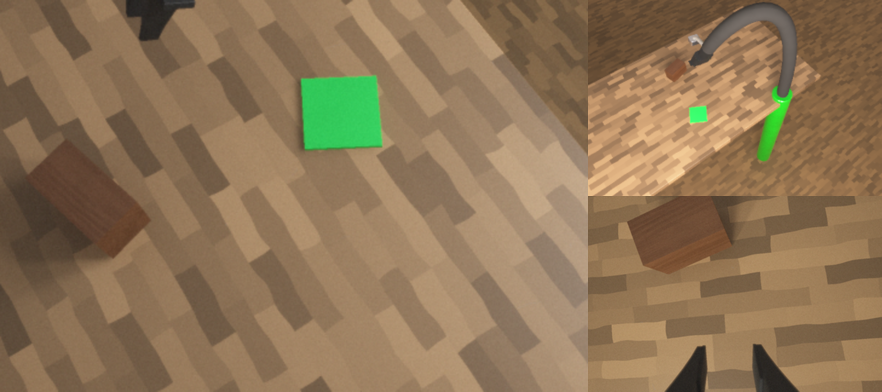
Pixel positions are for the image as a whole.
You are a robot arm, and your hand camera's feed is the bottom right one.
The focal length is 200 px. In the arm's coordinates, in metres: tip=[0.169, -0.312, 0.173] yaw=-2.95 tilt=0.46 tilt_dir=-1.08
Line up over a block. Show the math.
Block: pixel (679, 233)
Going straight down, the gripper lands at: (746, 327)
Error right in the picture ≈ -0.057 m
Error up in the picture ≈ 0.095 m
Picture right, in the arm's axes = (cos(yaw), sin(yaw)) = (cos(-2.95), sin(-2.95)) = (-0.982, -0.190)
Picture up, in the arm's axes = (-sin(yaw), cos(yaw)) = (0.190, -0.982)
Move = error right × picture right + error up × picture up = -0.057 × (-0.982, -0.190) + 0.095 × (0.190, -0.982) = (0.074, -0.082) m
New position = tip + move = (0.169, -0.312) + (0.074, -0.082) = (0.243, -0.394) m
Length of the move = √(0.074² + (-0.082)²) = 0.110 m
Already lined up (within 0.02 m)? 0.110 ≥ 0.02, so no
